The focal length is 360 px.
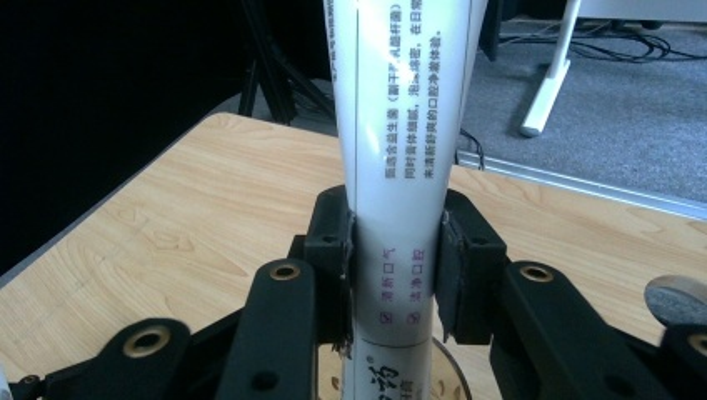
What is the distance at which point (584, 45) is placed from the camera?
5.097 feet

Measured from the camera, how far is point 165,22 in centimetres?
101.1

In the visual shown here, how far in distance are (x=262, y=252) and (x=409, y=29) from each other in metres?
0.30

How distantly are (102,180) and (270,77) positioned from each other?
0.66 m

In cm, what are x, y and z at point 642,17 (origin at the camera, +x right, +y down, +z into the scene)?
(97.3, -61.2, 120.9)

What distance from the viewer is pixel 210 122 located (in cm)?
50.4

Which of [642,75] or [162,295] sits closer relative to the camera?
[162,295]

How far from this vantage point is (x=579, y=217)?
0.31m

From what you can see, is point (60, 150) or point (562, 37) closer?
point (60, 150)

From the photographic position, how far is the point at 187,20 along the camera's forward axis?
1071 millimetres

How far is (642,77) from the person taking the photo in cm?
135.1

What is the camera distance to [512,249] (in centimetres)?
29.8

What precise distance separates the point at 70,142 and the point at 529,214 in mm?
997

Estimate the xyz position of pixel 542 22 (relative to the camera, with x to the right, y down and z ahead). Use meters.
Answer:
(0.885, -0.826, 1.677)

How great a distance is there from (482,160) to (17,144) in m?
1.22

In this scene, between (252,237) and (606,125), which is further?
(606,125)

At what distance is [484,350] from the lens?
250mm

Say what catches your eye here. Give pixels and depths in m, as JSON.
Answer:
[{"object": "white tube", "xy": [392, 125], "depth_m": 0.077}]
